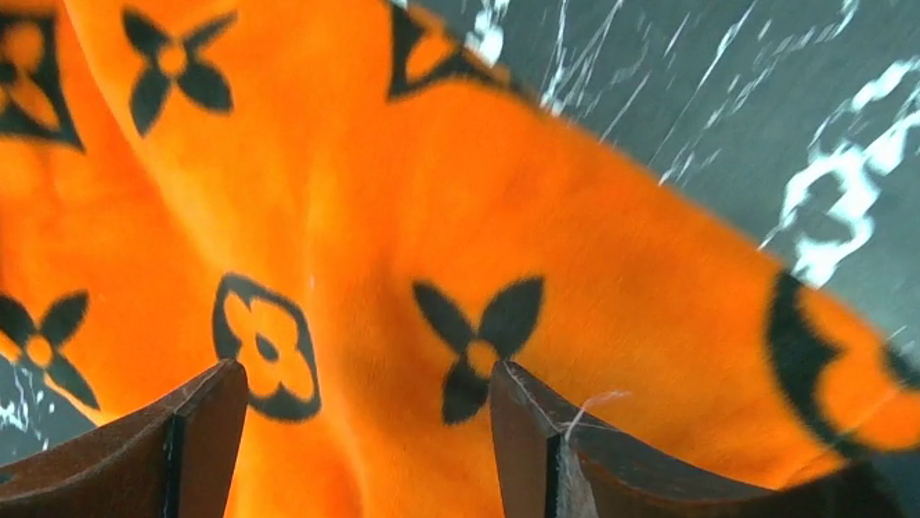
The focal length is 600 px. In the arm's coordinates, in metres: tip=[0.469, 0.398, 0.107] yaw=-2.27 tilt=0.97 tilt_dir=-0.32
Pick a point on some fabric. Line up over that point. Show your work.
Fabric: at (194, 161)
Where the gripper would land: (427, 360)
Gap right in the image ≈ -0.075 m
Gap up in the image ≈ 0.065 m
Image right, in the arm's axes = (cos(yaw), sin(yaw)) = (cos(-2.27), sin(-2.27)) = (-0.644, -0.765)
Image up, in the arm's axes = (-sin(yaw), cos(yaw)) = (0.765, -0.644)
Move = gap right * image right + gap up * image up = -0.075 * (-0.644, -0.765) + 0.065 * (0.765, -0.644) = (0.098, 0.016) m
Target = tip + move = (0.469, 0.398) + (0.098, 0.016) = (0.567, 0.414) m
Length of the move = sqrt(0.098^2 + 0.016^2) = 0.099 m
Lined up before the move (within 0.02 m)? 0.099 >= 0.02, so no
